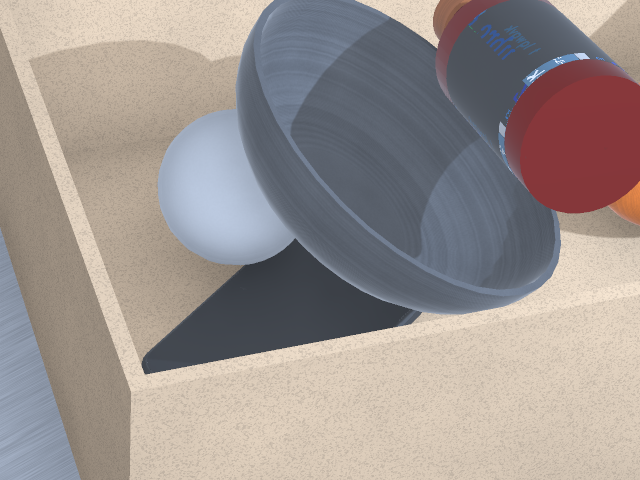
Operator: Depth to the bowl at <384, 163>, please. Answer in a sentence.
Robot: I'd say 79.9 cm.
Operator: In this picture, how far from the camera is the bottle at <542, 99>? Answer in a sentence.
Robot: The depth is 69.7 cm.
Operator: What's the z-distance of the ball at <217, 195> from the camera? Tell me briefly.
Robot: Roughly 75.8 cm.
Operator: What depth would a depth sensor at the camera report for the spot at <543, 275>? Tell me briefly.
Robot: Around 73.6 cm.
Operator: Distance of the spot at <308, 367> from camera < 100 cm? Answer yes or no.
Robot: yes
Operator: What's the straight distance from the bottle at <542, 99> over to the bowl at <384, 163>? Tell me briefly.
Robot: roughly 11.7 cm
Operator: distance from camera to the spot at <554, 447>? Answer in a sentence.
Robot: I'd say 68.5 cm.
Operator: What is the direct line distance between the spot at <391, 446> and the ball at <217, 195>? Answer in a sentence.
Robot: The distance is about 15.2 cm.
